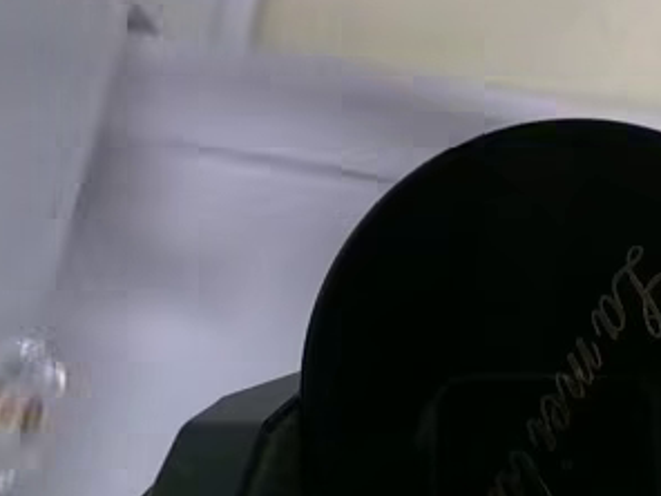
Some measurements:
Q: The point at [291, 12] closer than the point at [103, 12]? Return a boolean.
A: False
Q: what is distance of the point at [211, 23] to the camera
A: 20.4cm
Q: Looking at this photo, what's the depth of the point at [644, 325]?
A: 7.5cm
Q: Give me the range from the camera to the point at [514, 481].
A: 7.7cm
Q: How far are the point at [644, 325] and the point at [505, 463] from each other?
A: 1.8cm
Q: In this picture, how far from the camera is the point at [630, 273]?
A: 7.5cm
